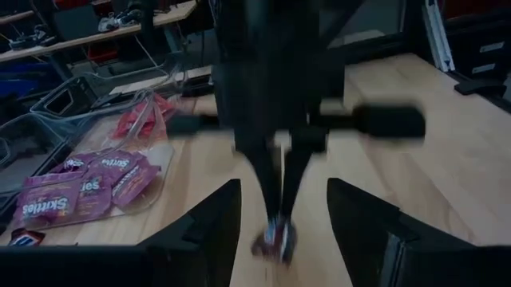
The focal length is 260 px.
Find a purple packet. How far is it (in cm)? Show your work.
Location: (130, 186)
Opposite edges: (114, 203), (150, 165)
Apparent size = √((150 - 114)² + (203 - 165)²) = 52 px
Actual size ≈ 7.0 cm
Depth = focal length × actual size / apparent size = 260 × 7.0 / 52 = 35.0 cm
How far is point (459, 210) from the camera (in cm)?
25.4
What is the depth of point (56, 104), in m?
0.487
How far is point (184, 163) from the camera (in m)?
0.406
